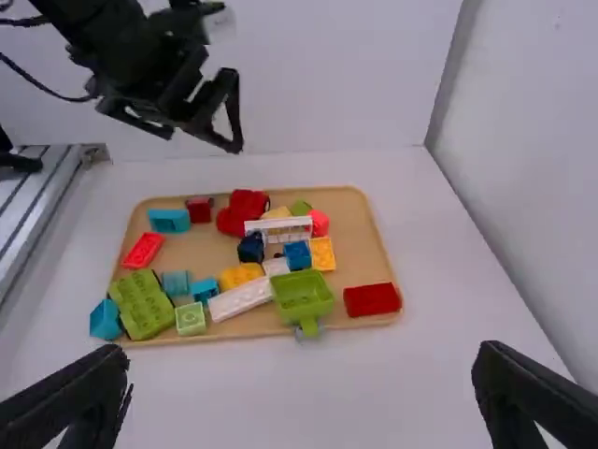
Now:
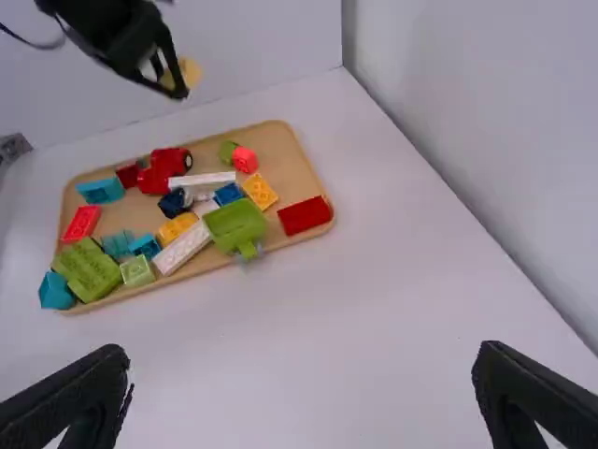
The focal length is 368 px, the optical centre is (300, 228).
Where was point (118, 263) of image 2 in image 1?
[174, 305]
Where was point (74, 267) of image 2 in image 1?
[129, 298]
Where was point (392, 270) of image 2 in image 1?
[457, 386]
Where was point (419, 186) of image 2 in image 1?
[492, 295]
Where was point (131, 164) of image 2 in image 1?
[203, 199]
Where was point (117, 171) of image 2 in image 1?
[188, 204]
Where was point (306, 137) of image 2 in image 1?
[379, 213]
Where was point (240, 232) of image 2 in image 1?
[308, 308]
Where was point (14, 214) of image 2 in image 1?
[80, 223]
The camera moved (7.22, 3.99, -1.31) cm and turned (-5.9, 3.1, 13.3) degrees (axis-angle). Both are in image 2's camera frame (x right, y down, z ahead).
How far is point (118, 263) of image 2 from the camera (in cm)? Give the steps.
Same point in image 1: (174, 305)
Lens distortion: small
Without the rotation = (174, 305) rotated by (5.9, -3.1, -13.3) degrees = (171, 297)
Parallax in x = 171 - 118 = 53 px
Pixels from centre = 171 - 300 = -129 px
Depth = (focal length * move right - pixels from centre * move ahead) / parallax = (368 * 7.22 - (-129) * (-1.31)) / 53 = (2656.96 - 168.99) / 53 = 2487.97 / 53 = 46.9 cm
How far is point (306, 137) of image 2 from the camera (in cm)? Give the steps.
Same point in image 1: (379, 213)
Lens distortion: small
Without the rotation = (379, 213) rotated by (5.9, -3.1, -13.3) degrees = (349, 160)
Parallax in x = 349 - 306 = 43 px
Pixels from centre = 349 - 300 = 49 px
Depth = (focal length * move right - pixels from centre * move ahead) / parallax = (368 * 7.22 - 49 * (-1.31)) / 43 = (2656.96 - (-64.19)) / 43 = 2721.15 / 43 = 63.3 cm
